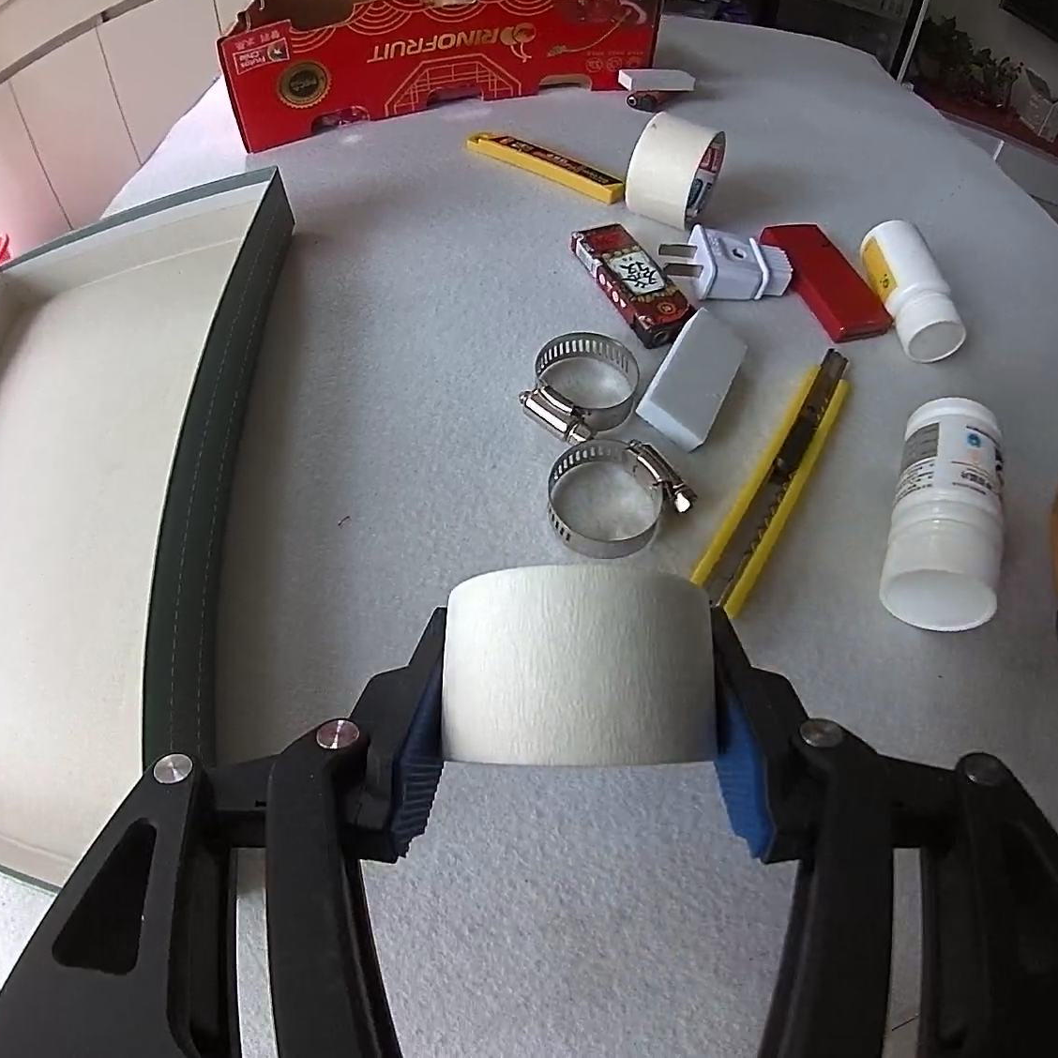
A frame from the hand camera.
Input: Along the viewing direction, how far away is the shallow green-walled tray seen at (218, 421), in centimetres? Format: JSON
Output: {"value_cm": 16.2}
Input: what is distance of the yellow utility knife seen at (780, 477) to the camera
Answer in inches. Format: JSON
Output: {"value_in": 7.0}
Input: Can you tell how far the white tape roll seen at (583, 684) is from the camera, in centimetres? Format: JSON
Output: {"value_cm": 8.0}
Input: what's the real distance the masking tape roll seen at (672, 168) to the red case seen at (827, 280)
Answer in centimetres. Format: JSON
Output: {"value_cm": 8.3}
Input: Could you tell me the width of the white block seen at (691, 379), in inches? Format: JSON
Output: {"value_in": 1.0}
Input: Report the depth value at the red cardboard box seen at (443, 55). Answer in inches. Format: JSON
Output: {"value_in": 11.2}
